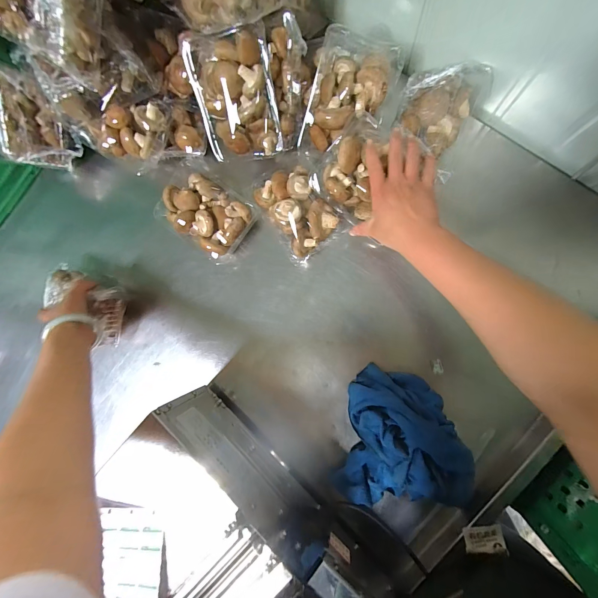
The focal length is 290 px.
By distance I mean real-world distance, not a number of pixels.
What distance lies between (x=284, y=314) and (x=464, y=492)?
1.304 ft

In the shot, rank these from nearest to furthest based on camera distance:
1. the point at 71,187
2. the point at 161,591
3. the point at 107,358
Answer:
the point at 161,591 < the point at 107,358 < the point at 71,187

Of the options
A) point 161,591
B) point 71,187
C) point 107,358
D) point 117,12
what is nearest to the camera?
point 161,591

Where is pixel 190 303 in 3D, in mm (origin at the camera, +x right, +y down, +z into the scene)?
(-205, 9, 554)

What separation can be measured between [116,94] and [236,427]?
562 millimetres

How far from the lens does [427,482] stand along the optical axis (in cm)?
44.9

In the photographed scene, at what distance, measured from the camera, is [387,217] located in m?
0.384

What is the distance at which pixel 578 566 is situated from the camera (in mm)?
348

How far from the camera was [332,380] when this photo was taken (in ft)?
1.696

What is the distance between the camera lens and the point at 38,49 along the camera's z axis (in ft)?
1.186

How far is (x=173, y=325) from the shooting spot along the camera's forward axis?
0.560m

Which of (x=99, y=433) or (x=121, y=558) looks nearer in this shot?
(x=121, y=558)

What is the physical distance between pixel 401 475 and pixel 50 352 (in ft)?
1.729

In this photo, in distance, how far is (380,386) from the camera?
474 millimetres

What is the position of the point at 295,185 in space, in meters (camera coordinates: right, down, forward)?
(-0.006, -0.185, 0.476)

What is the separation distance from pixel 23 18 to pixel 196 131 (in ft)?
0.738

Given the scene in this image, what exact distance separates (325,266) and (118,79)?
432 millimetres

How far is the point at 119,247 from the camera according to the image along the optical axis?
695 mm

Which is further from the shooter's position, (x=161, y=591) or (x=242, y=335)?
(x=242, y=335)

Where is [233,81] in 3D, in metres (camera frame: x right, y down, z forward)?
(-0.095, -0.313, 0.420)

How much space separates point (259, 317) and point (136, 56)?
0.441m

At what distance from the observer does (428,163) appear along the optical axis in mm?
404

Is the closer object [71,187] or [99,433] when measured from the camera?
[99,433]
